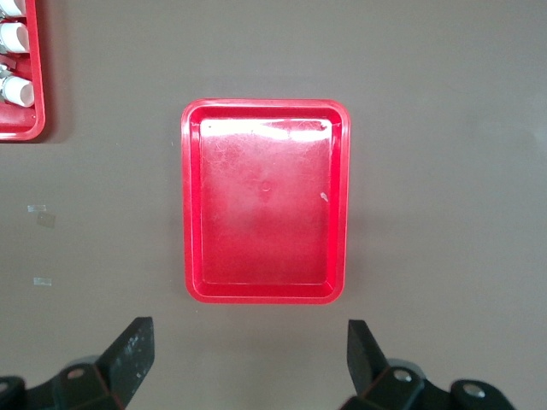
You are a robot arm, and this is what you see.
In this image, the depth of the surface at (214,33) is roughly 53 cm.
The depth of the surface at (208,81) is 54 cm.
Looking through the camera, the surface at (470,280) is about 58 cm away.
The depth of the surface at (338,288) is 55 cm.
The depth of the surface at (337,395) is 61 cm.
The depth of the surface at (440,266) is 57 cm.
